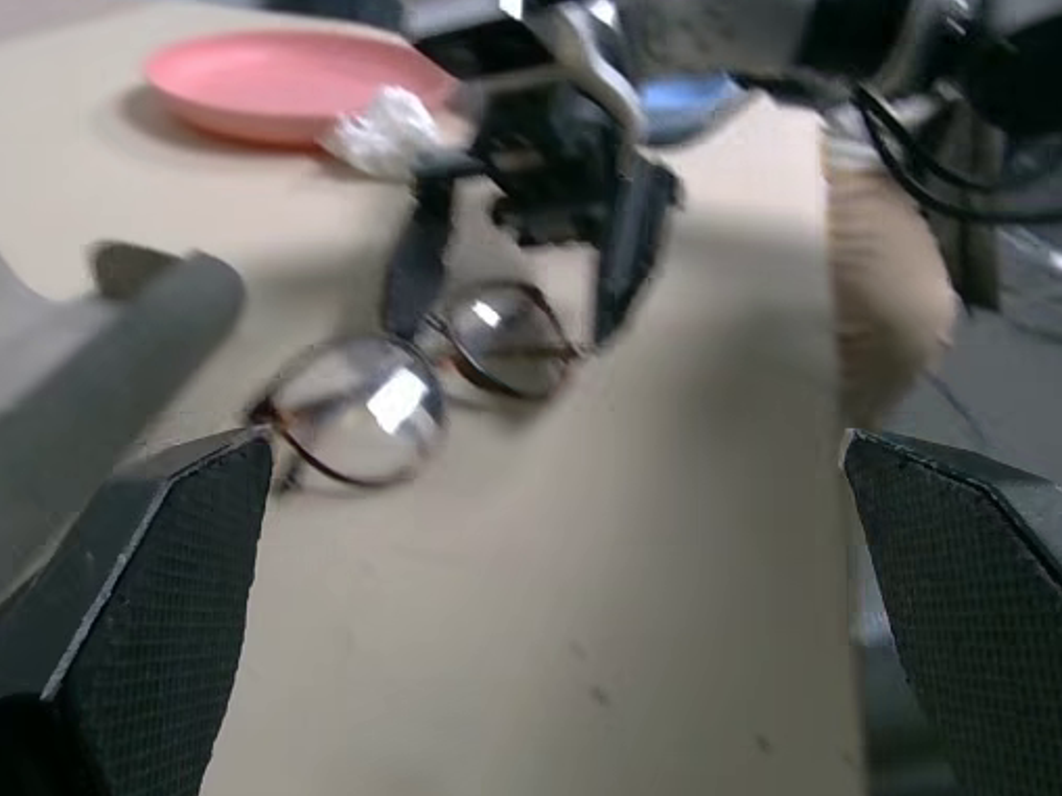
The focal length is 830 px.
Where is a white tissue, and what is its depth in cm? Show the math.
Location: (381, 143)
Edges: (357, 168), (418, 98)
Size in pixels = √((418 - 357)² + (168 - 98)²) = 93 px
Actual size ≈ 5.2 cm
Distance from the camera = focal length × actual size / size in pixels = 830 × 5.2 / 93 = 46.4 cm
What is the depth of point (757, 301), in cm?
35.8
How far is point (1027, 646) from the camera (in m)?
0.068
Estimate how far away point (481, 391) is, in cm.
28.6
